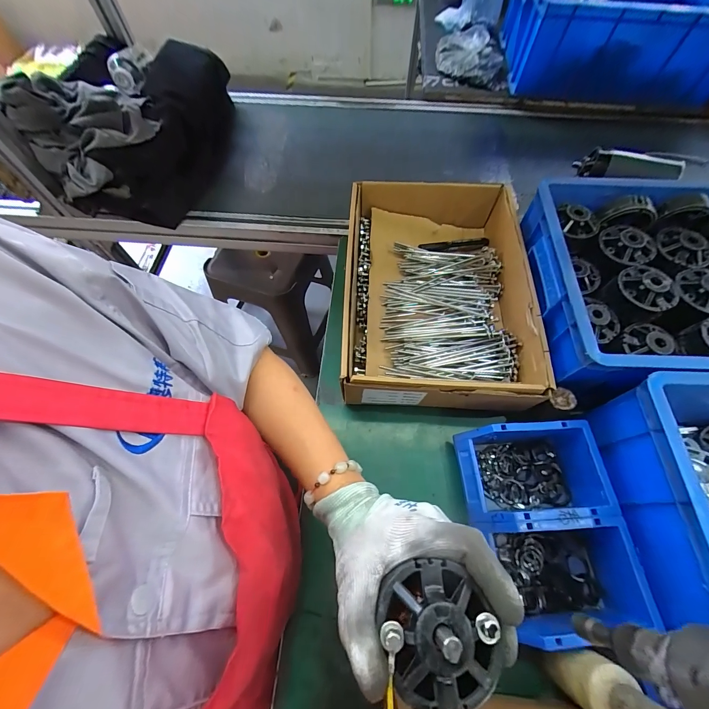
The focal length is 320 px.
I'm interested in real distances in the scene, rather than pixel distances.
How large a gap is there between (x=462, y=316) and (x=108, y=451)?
0.45m

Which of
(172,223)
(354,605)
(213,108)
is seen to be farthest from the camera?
(213,108)

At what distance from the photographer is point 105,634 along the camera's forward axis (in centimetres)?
15.4

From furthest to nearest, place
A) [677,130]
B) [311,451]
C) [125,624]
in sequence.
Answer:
[677,130] > [311,451] > [125,624]

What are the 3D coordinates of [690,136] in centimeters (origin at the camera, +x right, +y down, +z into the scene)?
(91.7, -59.4, 88.4)

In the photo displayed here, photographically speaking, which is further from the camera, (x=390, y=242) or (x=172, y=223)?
(x=172, y=223)

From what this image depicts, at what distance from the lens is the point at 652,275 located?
1.402ft

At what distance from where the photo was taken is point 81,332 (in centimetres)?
18.5

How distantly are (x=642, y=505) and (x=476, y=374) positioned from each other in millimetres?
221

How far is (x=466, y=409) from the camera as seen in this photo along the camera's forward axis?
1.542 ft

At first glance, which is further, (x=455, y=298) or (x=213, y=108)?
(x=213, y=108)

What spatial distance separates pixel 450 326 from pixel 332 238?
1.016ft

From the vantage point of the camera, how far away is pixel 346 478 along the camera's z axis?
0.958 feet

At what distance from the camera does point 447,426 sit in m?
0.47

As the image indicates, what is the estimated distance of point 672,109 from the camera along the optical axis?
79.6cm

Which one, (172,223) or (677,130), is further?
(677,130)

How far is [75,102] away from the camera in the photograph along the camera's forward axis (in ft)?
1.95

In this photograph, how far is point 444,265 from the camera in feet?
1.74

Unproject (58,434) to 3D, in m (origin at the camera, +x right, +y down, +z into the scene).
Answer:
(-0.146, 0.040, 0.160)

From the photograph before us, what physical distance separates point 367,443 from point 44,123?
0.76 meters

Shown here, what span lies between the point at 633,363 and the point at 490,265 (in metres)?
0.26

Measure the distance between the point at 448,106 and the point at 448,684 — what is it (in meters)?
1.10

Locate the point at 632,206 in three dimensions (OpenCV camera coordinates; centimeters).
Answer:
(39.0, -20.7, 45.5)
